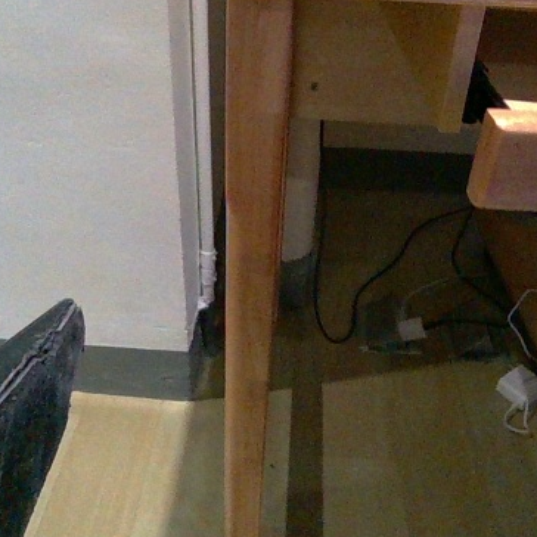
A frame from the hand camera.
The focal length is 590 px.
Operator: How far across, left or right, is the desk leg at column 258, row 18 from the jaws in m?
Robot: From here, 0.011 metres to the left.
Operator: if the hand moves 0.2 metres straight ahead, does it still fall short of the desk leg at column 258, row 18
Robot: Yes
